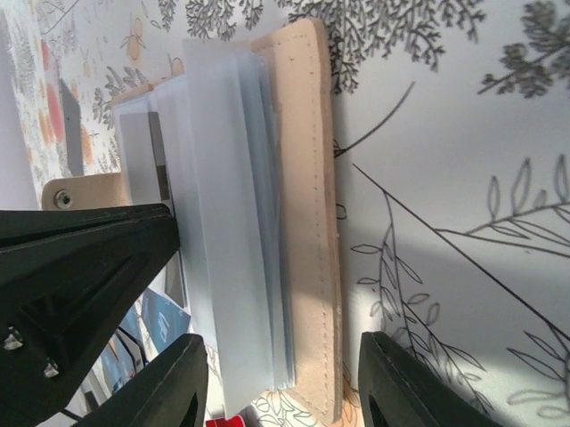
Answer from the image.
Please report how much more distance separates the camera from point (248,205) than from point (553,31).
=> about 5.1 centimetres
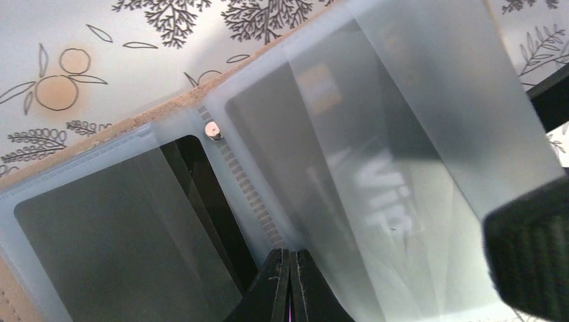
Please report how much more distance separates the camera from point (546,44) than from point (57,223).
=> about 2.8 centimetres
